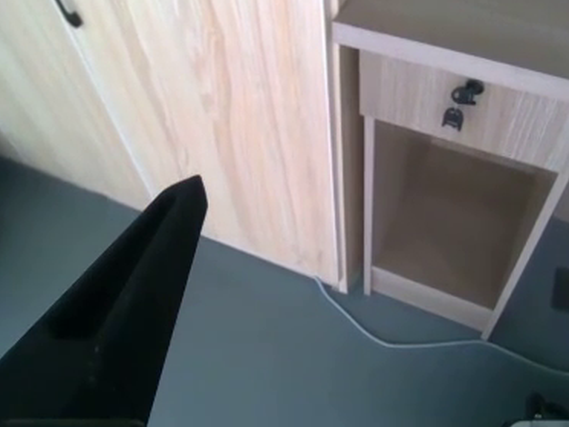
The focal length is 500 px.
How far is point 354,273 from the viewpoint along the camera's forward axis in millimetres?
1056

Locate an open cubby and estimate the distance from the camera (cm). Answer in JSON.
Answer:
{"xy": [451, 225], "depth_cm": 105.6}

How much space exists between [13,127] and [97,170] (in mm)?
207

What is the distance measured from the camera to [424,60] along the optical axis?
1.841 feet

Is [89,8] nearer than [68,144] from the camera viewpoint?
Yes

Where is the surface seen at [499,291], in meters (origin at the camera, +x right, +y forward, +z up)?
(0.418, 0.941, -0.152)

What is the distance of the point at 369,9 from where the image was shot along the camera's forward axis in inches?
23.42

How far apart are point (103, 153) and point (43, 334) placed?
1049 millimetres

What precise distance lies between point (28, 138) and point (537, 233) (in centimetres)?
105.4

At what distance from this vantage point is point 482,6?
1.914 feet

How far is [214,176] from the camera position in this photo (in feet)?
3.104

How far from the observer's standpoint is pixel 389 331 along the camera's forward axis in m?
1.065

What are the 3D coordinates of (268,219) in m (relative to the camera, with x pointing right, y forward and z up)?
(-0.025, 0.974, -0.012)

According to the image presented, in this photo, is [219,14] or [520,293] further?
[520,293]

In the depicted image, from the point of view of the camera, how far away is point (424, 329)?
105.7cm

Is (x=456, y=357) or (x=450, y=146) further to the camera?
(x=450, y=146)

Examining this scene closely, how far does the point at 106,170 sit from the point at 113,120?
192 millimetres

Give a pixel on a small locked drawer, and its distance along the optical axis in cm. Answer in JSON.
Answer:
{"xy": [465, 101], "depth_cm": 57.3}

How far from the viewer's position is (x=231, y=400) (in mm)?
1022
